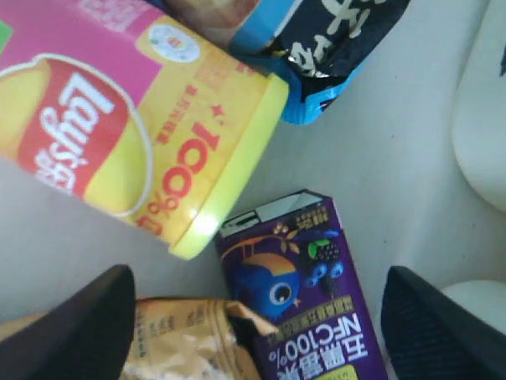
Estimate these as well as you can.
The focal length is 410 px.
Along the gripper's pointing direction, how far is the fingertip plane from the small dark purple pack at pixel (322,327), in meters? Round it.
0.03 m.
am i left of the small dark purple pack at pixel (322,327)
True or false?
True.
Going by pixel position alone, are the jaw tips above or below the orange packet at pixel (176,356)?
Above.
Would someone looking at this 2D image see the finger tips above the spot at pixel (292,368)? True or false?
True.
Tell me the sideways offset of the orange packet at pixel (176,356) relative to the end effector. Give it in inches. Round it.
1 in to the left.
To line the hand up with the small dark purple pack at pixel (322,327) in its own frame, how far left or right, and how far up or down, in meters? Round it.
0.02 m to the right / 0.04 m down.
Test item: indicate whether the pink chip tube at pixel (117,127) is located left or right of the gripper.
Left.
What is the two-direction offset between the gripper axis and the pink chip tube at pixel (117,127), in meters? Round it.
0.04 m to the left / 0.05 m up.
